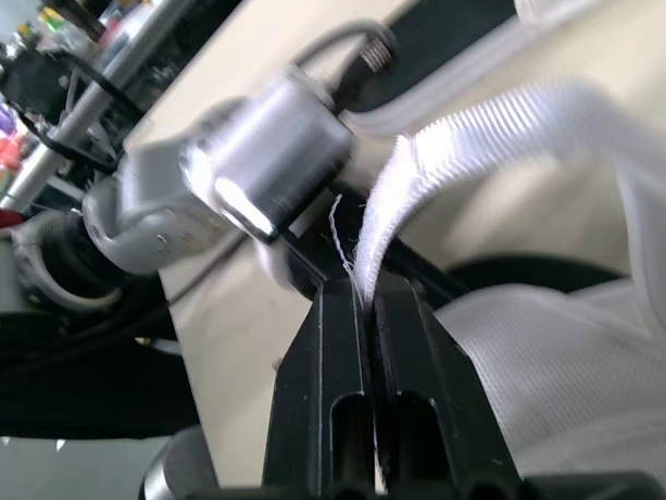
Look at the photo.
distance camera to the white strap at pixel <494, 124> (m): 0.065
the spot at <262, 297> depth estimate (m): 0.277
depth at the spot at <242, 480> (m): 0.220
